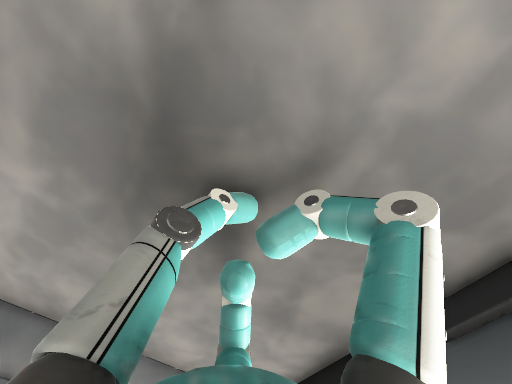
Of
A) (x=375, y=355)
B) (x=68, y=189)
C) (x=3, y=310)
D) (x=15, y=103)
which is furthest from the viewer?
(x=3, y=310)

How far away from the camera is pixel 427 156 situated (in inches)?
4.61

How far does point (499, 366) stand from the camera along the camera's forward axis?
130 mm

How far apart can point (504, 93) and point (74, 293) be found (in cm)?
33.4

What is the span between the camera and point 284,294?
0.584 feet

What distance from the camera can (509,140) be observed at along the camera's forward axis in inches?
4.32

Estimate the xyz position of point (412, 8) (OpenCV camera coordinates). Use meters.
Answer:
(0.065, -0.076, 0.090)

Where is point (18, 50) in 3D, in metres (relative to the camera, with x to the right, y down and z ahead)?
(-0.121, -0.072, 0.111)

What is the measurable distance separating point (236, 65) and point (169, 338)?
25.7 centimetres

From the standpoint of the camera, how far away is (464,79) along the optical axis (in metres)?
0.100

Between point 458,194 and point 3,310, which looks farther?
point 3,310

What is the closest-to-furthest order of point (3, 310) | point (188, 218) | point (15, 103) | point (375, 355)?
1. point (375, 355)
2. point (188, 218)
3. point (15, 103)
4. point (3, 310)

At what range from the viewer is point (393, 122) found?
0.111 meters

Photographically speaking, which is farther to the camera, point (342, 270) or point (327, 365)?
point (327, 365)

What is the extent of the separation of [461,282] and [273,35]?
0.666 feet

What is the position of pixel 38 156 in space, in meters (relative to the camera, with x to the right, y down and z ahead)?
(-0.139, -0.023, 0.138)

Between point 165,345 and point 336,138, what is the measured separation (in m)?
0.265

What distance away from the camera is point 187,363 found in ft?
0.805

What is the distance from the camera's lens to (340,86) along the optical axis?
10.5 centimetres

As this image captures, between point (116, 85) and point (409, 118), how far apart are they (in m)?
0.152

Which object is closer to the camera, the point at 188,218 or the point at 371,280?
the point at 371,280

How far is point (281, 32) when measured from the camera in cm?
9.8

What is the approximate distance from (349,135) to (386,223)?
0.205 ft
